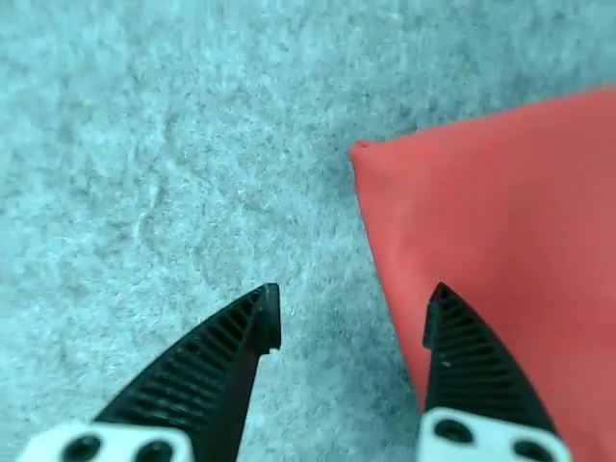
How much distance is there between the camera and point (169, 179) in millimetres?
160

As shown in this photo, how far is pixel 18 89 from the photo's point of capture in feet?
0.494

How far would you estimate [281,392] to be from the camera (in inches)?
7.23

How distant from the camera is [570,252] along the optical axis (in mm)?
165

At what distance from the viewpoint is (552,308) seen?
0.557 feet

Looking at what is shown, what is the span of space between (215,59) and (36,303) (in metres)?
0.115

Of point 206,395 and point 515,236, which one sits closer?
point 206,395

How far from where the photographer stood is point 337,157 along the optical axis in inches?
6.31

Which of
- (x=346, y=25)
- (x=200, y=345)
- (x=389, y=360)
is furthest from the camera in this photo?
(x=389, y=360)

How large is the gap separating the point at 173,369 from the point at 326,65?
0.111m

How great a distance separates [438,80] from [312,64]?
45mm

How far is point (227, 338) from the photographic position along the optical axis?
0.105 m

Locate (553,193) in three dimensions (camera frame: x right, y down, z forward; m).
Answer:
(0.094, -0.011, 0.160)

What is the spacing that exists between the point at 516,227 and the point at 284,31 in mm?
110

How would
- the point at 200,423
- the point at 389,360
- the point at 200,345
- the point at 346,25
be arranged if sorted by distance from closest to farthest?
the point at 200,423
the point at 200,345
the point at 346,25
the point at 389,360

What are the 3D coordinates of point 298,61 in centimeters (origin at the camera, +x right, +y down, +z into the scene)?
(0.1, -5.7, 15.2)

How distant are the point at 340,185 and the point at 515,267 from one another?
0.074 metres

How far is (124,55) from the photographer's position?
0.149 m

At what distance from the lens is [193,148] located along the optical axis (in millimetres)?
157

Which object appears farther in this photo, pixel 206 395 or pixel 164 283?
pixel 164 283

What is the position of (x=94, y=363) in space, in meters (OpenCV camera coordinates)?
(-0.081, 0.056, 0.177)

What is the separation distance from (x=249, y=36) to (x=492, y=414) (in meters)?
0.131

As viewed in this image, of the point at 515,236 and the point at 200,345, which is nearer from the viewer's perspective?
the point at 200,345
